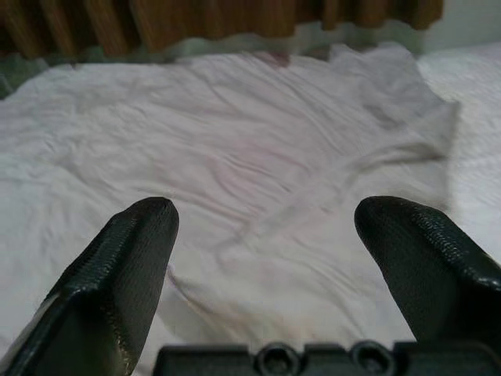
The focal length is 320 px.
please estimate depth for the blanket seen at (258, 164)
It's 0.608 metres away.
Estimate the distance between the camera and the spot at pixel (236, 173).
Depth: 0.593 metres.
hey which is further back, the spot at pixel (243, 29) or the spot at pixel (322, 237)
Looks like the spot at pixel (243, 29).
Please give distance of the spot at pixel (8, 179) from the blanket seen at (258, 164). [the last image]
My estimate is 0.481 metres.
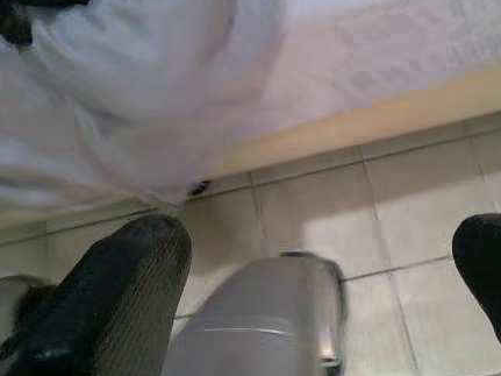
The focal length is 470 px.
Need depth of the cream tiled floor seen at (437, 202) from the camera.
It's about 0.736 metres away.
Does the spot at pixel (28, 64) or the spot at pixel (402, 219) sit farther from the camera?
My answer is the spot at pixel (402, 219).
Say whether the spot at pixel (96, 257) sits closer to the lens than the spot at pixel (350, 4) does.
yes
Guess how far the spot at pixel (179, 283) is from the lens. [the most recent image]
About 0.100 metres.
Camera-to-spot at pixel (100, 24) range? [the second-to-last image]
Around 0.921 metres.
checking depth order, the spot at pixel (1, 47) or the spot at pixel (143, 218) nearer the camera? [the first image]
The spot at pixel (143, 218) is closer to the camera.
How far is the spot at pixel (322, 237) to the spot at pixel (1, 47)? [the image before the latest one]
Around 1.175 metres, point to point.
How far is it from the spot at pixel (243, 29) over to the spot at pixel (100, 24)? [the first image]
Best guess: 0.423 metres.
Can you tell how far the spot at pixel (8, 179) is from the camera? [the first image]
That's 0.605 metres.
